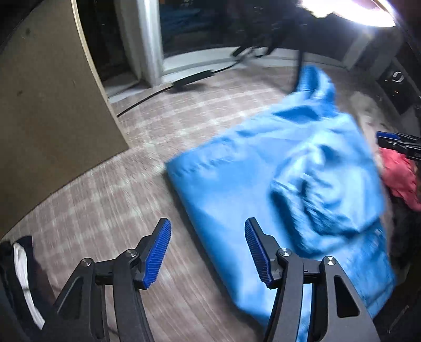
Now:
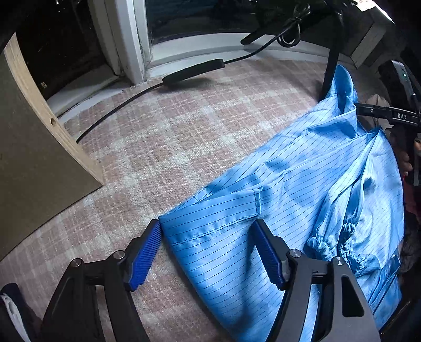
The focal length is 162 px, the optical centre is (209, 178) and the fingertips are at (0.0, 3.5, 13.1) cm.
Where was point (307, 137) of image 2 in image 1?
[272, 119]
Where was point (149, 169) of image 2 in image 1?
[162, 138]
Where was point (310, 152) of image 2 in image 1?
[272, 128]
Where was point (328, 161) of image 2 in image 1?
[289, 134]
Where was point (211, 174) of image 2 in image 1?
[202, 141]
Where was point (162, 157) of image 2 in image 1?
[170, 131]
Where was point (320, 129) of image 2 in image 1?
[284, 114]
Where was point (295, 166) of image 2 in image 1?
[259, 135]
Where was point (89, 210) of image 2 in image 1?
[117, 164]
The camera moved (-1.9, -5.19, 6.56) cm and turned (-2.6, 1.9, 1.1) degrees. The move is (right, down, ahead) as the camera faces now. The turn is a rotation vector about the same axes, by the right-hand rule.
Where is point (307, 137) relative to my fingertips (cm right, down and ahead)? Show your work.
Same point in image 1: (272, 119)
Lens distortion: too large to triangulate
Estimated depth ~ 14.0 cm
Right of the camera ~ 10.1 cm
Down from the camera ~ -4.3 cm
From the fingertips = (right, down, depth) - fingertips = (10.1, -4.3, 14.0) - (0.0, 3.5, 13.1) = (10.1, -7.8, 0.9) cm
If I closed now, would that point be between the fingertips? no
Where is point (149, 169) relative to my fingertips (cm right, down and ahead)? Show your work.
Same point in image 1: (162, 138)
Lens distortion: too large to triangulate
Estimated depth ~ 12.8 cm
Right of the camera ~ -5.0 cm
Down from the camera ~ -0.8 cm
From the fingertips = (right, down, depth) - fingertips = (-5.0, -0.8, 12.8) - (0.0, 3.5, 13.1) = (-5.0, -4.3, -0.3) cm
If I closed now, would that point be between the fingertips? no
